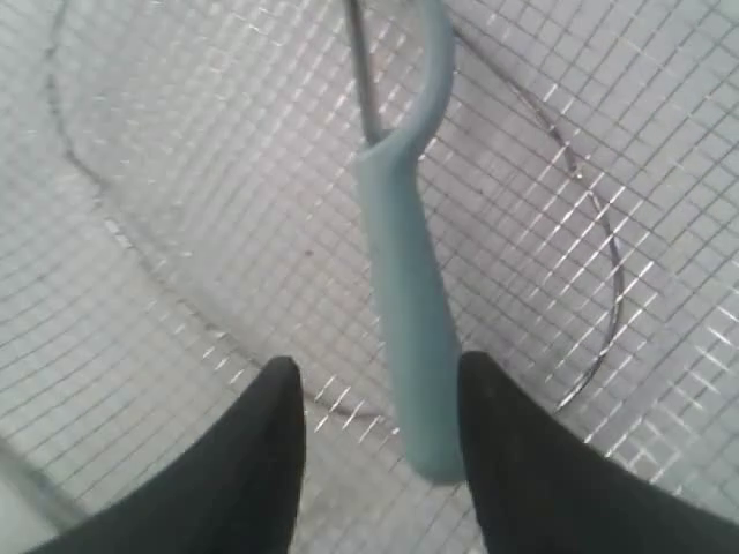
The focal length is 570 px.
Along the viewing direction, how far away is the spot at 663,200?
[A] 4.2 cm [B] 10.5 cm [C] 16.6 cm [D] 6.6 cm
C
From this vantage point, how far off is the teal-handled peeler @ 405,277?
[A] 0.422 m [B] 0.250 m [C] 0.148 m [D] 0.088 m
C
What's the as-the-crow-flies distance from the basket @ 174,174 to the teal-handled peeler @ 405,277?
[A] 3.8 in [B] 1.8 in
A
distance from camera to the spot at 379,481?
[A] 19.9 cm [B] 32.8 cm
A
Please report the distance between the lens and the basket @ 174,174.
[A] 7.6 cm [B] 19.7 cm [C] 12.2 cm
B
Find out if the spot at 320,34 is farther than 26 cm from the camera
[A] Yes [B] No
B
